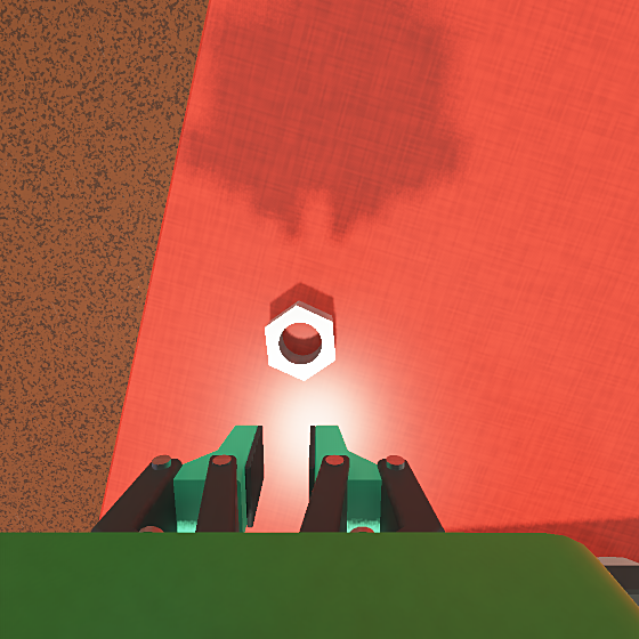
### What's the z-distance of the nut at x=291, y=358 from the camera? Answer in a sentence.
From the lens, the nut at x=291, y=358 is about 24 cm away.

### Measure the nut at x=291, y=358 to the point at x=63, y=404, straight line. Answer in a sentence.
The real-world distance between the nut at x=291, y=358 and the point at x=63, y=404 is approximately 110 cm.

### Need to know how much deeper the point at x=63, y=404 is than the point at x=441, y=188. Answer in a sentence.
The point at x=63, y=404 is farther from the camera than the point at x=441, y=188 by 86 cm.

